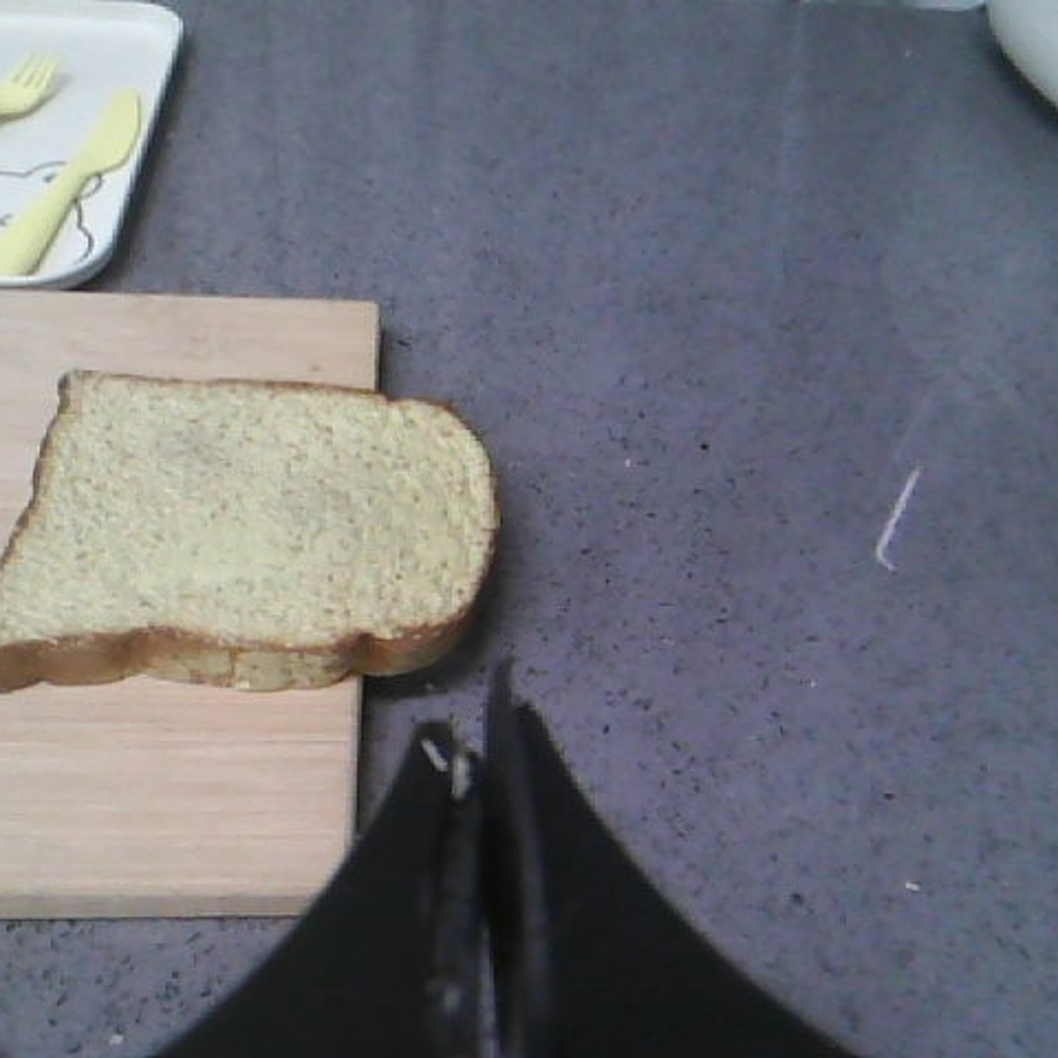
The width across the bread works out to 0.14 m.
